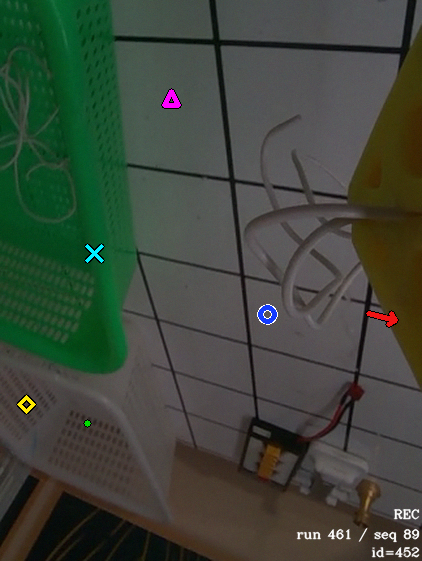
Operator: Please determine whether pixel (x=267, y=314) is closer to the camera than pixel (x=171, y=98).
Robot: No
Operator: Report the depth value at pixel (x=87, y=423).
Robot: 79.4 centimeters
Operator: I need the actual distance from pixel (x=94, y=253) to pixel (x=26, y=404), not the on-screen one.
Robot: 52.4 centimeters
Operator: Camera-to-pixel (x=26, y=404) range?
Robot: 74.5 centimeters
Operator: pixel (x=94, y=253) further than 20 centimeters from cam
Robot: Yes
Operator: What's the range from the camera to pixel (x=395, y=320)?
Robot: 7.6 centimeters
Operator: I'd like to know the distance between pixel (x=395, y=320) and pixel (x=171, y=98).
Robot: 27.7 centimeters
